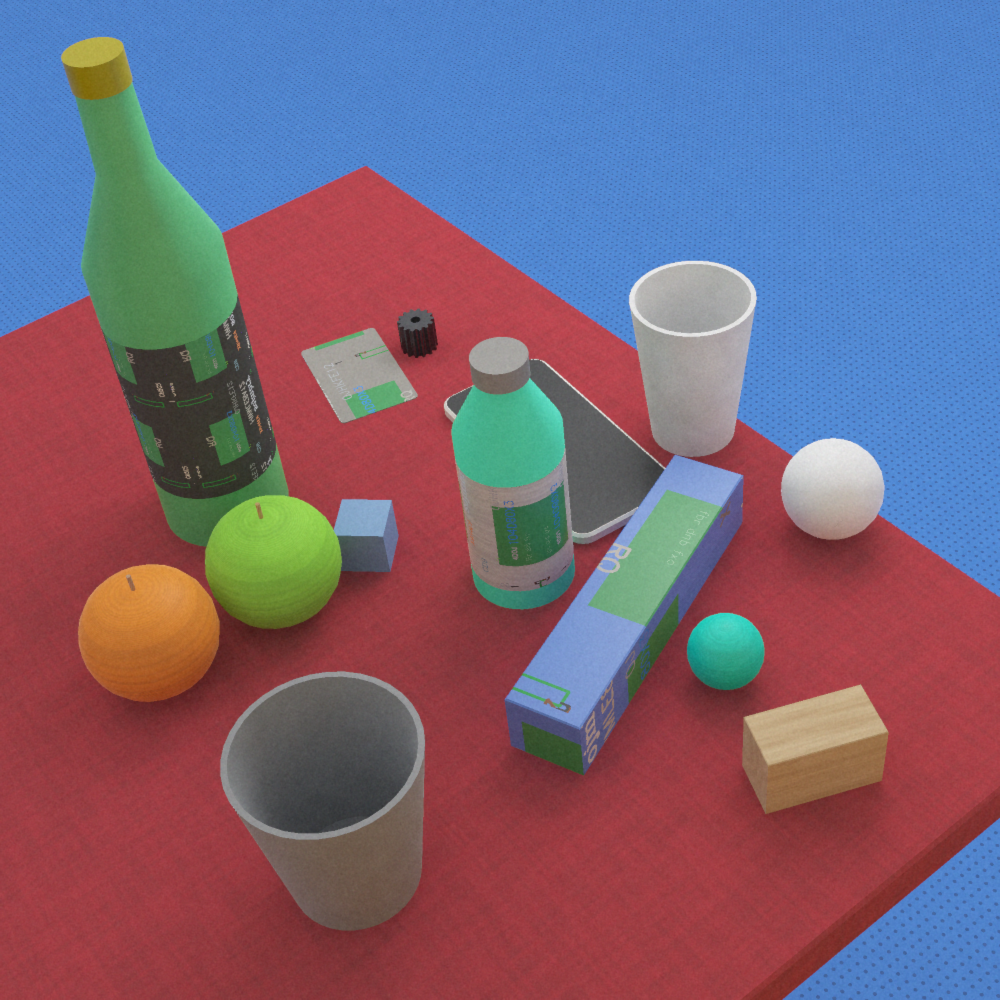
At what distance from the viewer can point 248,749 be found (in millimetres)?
691

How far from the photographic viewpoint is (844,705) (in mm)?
731

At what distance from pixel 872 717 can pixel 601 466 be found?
0.838 ft

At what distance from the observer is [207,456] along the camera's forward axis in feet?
2.81

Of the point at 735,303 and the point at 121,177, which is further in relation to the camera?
the point at 735,303

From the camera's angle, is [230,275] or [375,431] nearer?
[230,275]

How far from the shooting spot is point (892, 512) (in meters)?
1.75

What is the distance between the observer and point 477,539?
82.3 centimetres

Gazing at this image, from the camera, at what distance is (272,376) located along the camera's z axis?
102.0 centimetres

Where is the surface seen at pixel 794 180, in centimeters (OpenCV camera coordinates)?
(44.0, -47.8, 226.7)

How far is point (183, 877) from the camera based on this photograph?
2.432 feet

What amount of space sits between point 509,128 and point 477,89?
5.75 inches

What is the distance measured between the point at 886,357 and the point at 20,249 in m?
1.30

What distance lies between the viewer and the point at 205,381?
2.705 ft

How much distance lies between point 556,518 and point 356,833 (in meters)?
0.23

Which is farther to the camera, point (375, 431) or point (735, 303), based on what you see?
point (375, 431)

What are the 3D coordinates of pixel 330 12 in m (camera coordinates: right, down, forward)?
(-0.314, -0.904, 2.811)
